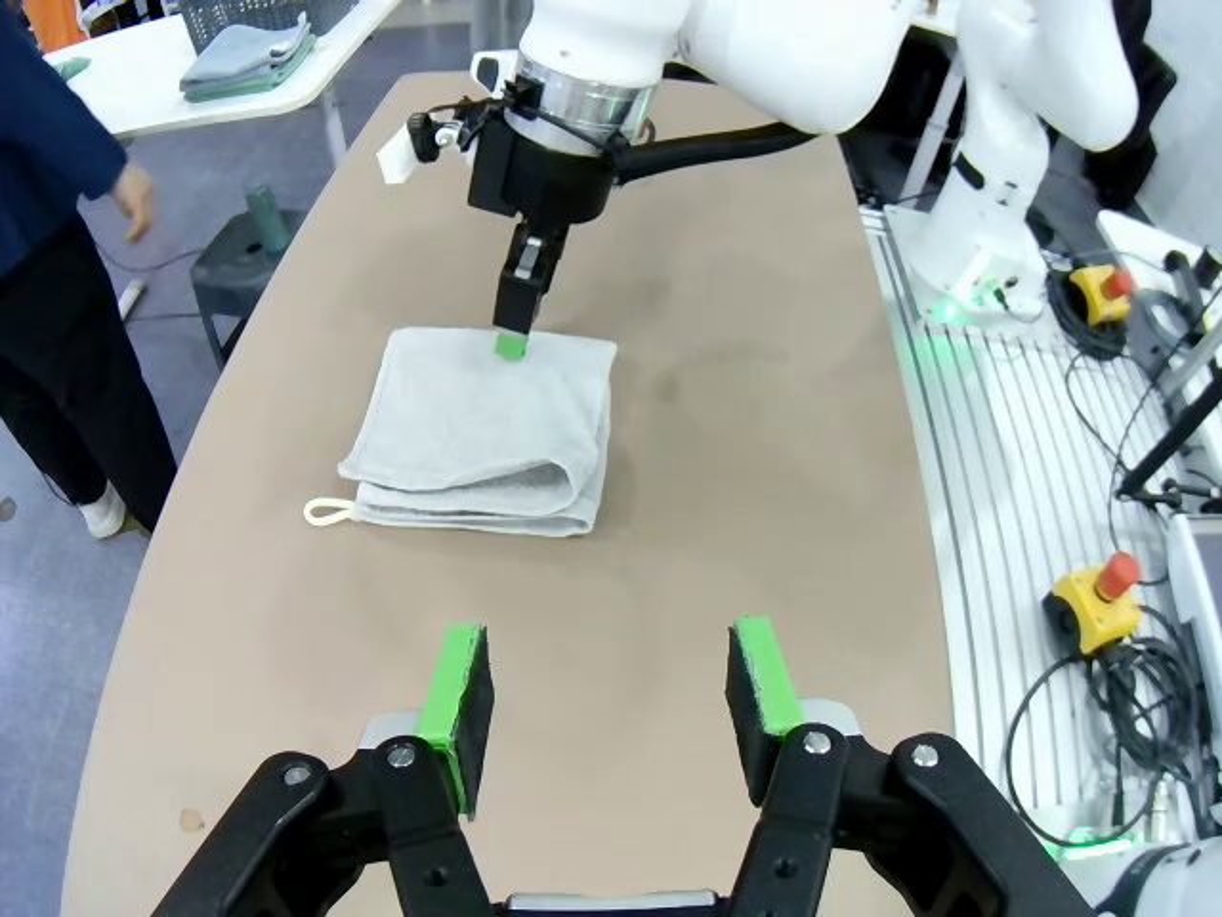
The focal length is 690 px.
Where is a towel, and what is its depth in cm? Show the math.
Pixel: (482, 440)
Edge pixels: (364, 425), (608, 437)
Span in the image = √((608 - 364)² + (437 - 425)²) = 244 px
Physical span ≈ 19.1 cm
Depth = focal length · physical span / span in the image = 690 · 19.1 / 244 = 54.0 cm
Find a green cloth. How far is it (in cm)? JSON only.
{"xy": [260, 85], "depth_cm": 84.0}
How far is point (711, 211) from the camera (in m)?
0.683
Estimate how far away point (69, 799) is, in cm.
104.6
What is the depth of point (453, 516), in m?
0.483
